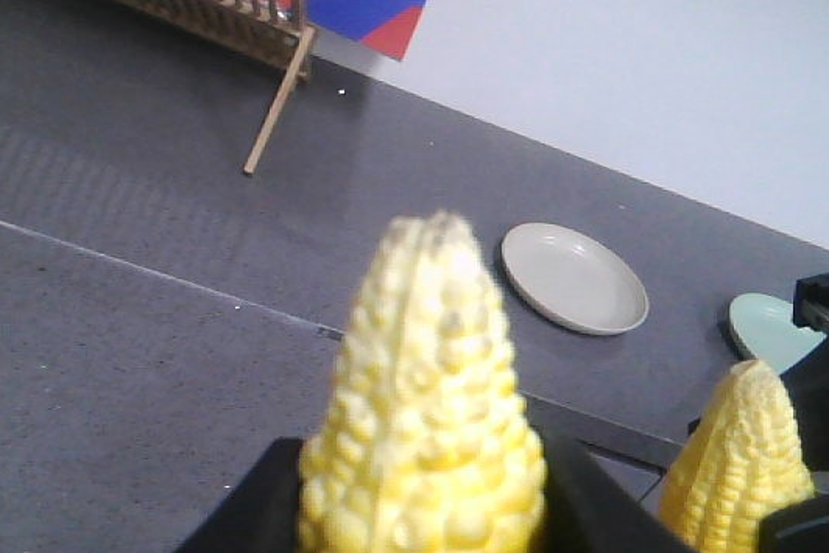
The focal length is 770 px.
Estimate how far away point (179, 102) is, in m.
0.98
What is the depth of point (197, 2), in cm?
102.3
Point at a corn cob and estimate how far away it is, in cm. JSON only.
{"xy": [416, 341], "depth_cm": 9.2}
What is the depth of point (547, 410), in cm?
80.8
